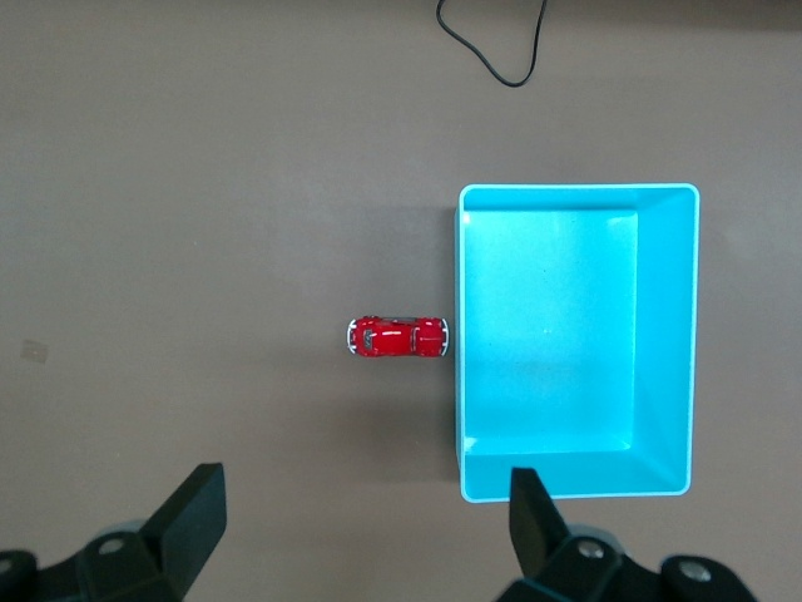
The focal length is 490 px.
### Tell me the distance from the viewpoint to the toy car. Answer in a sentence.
The toy car sits about 544mm away.

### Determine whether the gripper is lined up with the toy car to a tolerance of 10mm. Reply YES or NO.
NO

